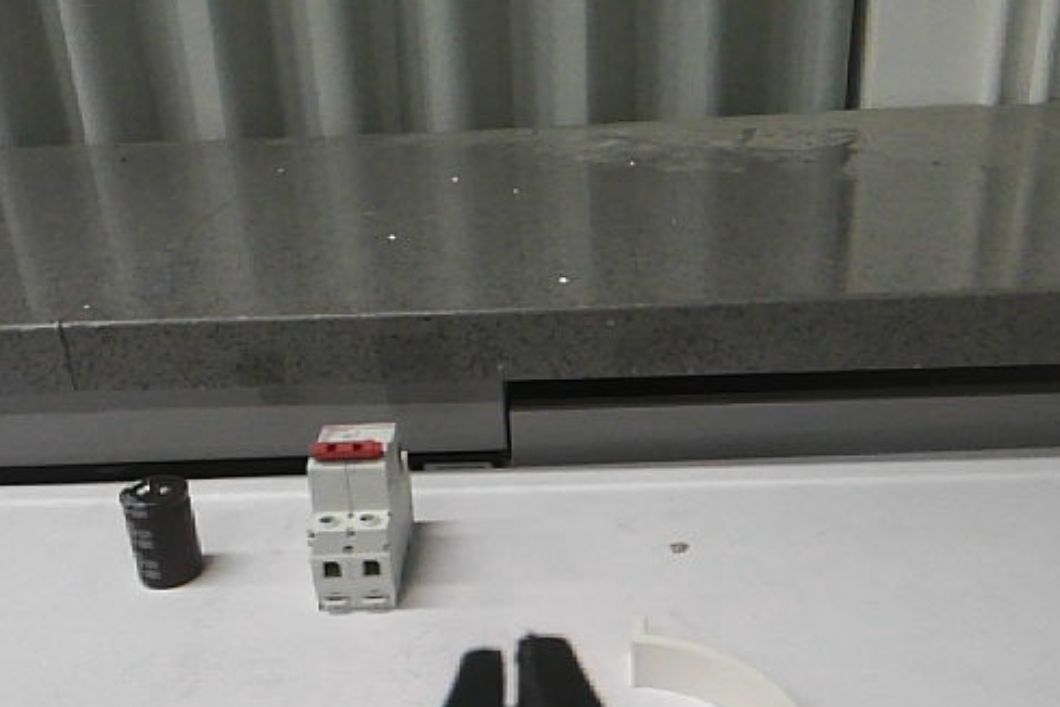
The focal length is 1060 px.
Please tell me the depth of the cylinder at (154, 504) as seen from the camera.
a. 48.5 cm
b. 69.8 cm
a
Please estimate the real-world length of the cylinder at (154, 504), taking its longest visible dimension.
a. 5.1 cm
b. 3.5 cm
a
